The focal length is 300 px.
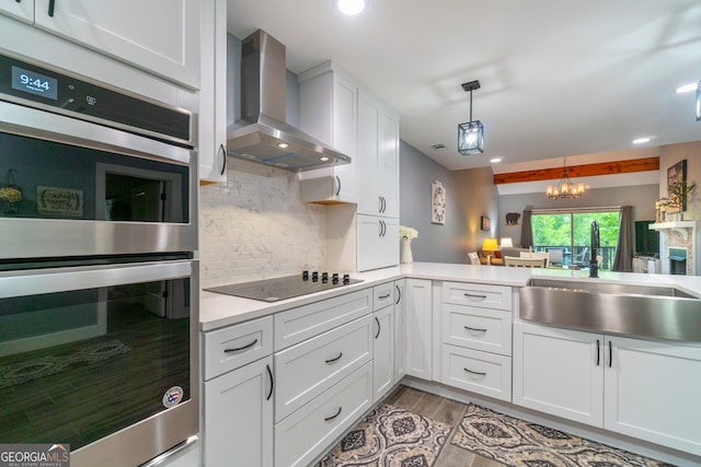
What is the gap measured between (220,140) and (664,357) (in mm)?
2660

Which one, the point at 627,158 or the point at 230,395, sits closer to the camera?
the point at 230,395

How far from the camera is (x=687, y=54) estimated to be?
2002mm

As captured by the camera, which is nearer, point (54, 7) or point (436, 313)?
point (54, 7)

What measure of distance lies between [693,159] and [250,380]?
704 cm

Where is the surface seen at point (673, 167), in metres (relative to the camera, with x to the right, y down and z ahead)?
(6.01, -1.22, 5.57)

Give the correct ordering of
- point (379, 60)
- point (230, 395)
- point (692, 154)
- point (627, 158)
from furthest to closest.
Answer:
1. point (627, 158)
2. point (692, 154)
3. point (379, 60)
4. point (230, 395)

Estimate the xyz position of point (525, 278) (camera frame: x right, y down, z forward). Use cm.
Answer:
(129, 33, 220)

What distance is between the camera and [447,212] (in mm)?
5379

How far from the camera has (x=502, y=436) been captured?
190 cm

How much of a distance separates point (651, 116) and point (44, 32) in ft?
14.5

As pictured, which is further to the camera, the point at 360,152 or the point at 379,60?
the point at 360,152

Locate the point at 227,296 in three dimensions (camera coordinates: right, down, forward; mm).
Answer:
(-624, 322, 1514)

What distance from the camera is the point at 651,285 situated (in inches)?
79.4

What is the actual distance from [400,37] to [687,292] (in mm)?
2348

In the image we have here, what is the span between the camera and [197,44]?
1043 millimetres

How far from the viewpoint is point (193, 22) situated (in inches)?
40.7

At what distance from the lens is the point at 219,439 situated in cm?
110

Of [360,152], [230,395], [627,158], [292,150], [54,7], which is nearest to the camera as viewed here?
[54,7]

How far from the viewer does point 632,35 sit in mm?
1835

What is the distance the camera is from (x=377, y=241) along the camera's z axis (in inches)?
109

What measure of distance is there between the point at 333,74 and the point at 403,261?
202 cm

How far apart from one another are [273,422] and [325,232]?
158 cm
